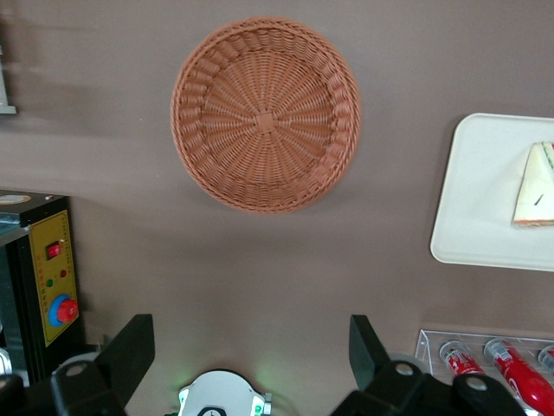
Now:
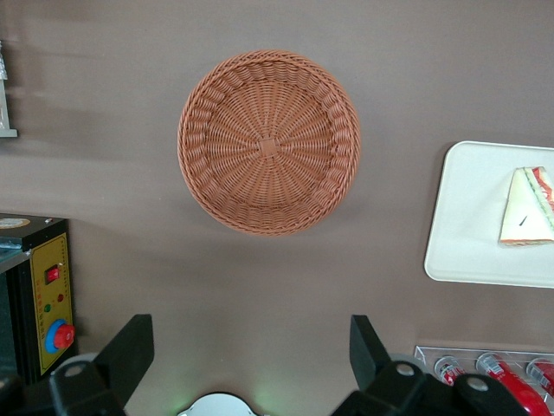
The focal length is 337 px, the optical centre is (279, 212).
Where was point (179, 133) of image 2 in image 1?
[172, 108]
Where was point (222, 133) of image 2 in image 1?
[218, 108]
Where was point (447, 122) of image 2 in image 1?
[458, 93]
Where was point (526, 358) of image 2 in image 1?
[539, 345]
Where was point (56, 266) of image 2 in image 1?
[57, 242]
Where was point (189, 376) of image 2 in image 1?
[190, 353]
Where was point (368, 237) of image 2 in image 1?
[371, 217]
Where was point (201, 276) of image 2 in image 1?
[200, 254]
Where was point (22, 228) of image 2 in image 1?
[22, 204]
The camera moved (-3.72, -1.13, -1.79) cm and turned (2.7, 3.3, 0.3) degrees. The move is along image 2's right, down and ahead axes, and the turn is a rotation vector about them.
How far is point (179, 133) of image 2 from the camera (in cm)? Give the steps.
Same point in image 1: (172, 108)
Lens distortion: small
Corrected for the turn = (172, 108) rotated by (-2.7, -3.3, -0.3) degrees = (151, 124)
Disparity in x = 151 - 179 = -28 px
Pixels from centre = 151 - 279 = -128 px
Depth = (focal length × move right - pixels from centre × move ahead) / disparity = (337 × (-3.72) - (-128) × (-1.79)) / (-28) = (-1253.64 - 229.12) / (-28) = -1482.76 / (-28) = 53.0 cm
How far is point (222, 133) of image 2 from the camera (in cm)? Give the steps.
Same point in image 1: (218, 108)
Lens distortion: small
Corrected for the turn = (218, 108) rotated by (-2.7, -3.3, -0.3) degrees = (198, 124)
Disparity in x = 198 - 222 = -24 px
Pixels from centre = 198 - 279 = -81 px
Depth = (focal length × move right - pixels from centre × move ahead) / disparity = (337 × (-3.72) - (-81) × (-1.79)) / (-24) = (-1253.64 - 144.99) / (-24) = -1398.63 / (-24) = 58.3 cm
